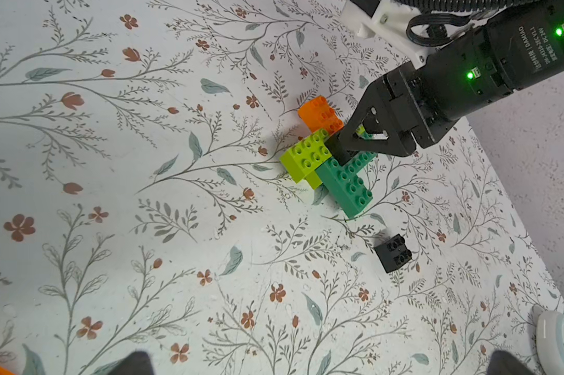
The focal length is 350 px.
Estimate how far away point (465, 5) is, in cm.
21.2
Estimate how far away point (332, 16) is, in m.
0.581
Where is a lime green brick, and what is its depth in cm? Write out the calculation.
Pixel: (309, 154)
Endpoints: (287, 170), (324, 143)
Apparent span = √((324 − 287)² + (170 − 143)²) = 46 px
Actual span ≈ 5.1 cm
Depth = focal length × actual span ÷ apparent span = 350 × 5.1 ÷ 46 = 38.8 cm
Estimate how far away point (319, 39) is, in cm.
53.3
